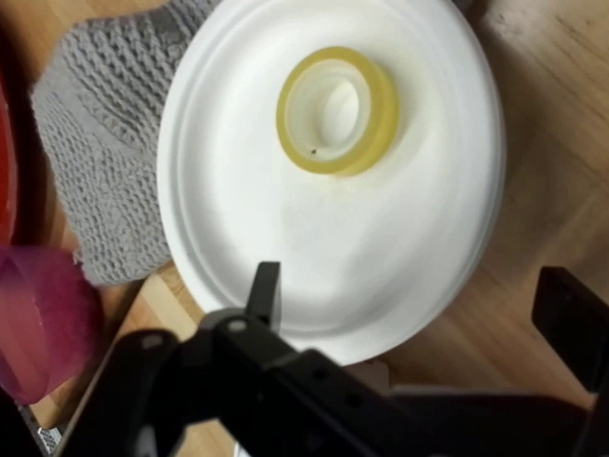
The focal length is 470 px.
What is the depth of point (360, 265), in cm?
17.5
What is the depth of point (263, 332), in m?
0.11
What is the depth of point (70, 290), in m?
0.32
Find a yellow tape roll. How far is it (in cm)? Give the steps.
Position in the image: (338, 102)
Edge pixels: (335, 174), (341, 47)
Apparent size = √((341 − 335)² + (174 − 47)²) = 127 px
Physical size ≈ 4.4 cm
Depth = focal length × physical size ÷ apparent size = 470 × 4.4 ÷ 127 = 16.3 cm
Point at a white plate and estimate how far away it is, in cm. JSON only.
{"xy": [375, 235], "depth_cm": 17.2}
